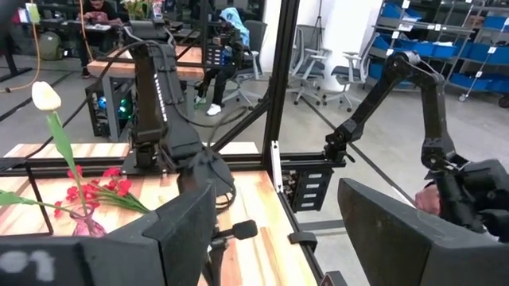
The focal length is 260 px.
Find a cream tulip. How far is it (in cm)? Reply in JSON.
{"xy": [46, 99], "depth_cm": 40.1}
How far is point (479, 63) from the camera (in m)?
4.958
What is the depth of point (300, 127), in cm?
318.3
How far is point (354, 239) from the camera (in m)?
0.092
